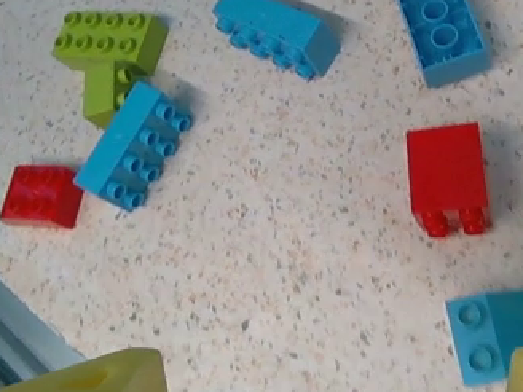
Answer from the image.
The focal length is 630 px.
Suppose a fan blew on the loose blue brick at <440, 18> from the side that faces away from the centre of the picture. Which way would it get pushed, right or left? Left.
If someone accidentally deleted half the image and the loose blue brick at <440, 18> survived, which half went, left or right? Left.
